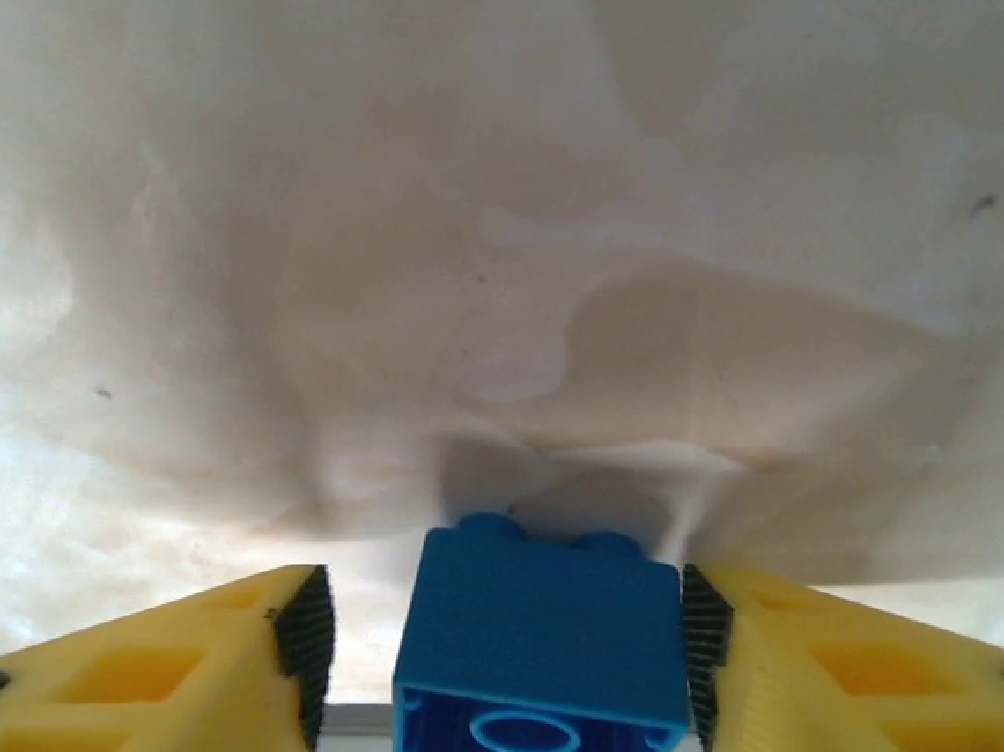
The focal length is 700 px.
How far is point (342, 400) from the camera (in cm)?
8.0
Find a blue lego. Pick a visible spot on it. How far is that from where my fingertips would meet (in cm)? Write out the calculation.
Where the fingertips would meet: at (508, 598), depth ~ 9.3 cm
Blue lego: at (539, 648), depth ~ 7.5 cm
Ahead = object depth - fingertip depth = 7.5 - 9.3 = -1.8 cm
Right of the fingertips ~ 0.3 cm
Down from the fingertips ~ -0.2 cm
Straight-line distance = sqrt(ahead**2 + right**2 + down**2) = sqrt((-1.8)**2 + 0.3**2 + (-0.2)**2) = 1.8 cm
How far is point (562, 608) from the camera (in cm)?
7.9
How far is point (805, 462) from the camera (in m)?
0.078
